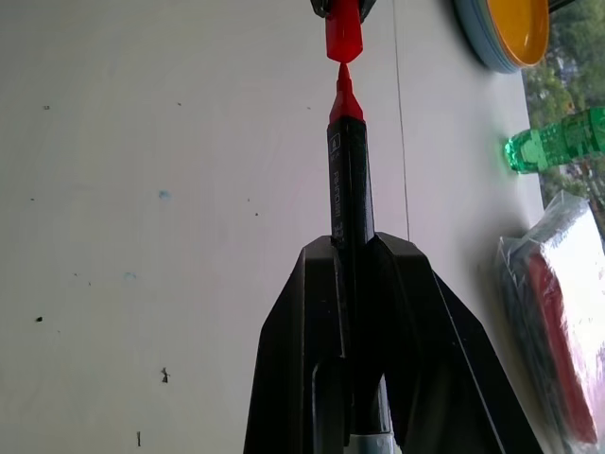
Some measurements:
The black marker at (349, 181) or point (65, 322): which one is nearer the camera? Reply in plain English. -> In the comparison between the black marker at (349, 181) and point (65, 322), the closer to the camera is the black marker at (349, 181).
What's the range from the camera to point (366, 202)? Reply in plain English. -> Point (366, 202) is at a depth of 0.093 metres.
Can you measure point (399, 132) to the black marker at (349, 181)? Reply in plain English. -> The straight-line distance between point (399, 132) and the black marker at (349, 181) is 0.248 metres.
